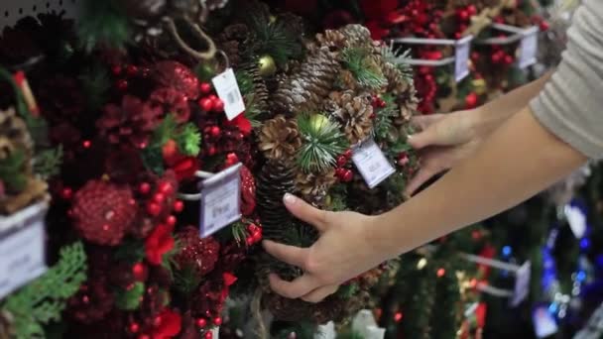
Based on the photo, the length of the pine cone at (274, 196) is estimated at 0.1 m.
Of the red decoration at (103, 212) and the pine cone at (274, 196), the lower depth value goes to the red decoration.
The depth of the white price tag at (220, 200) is 1.5 m.
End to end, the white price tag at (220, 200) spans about 0.1 m.
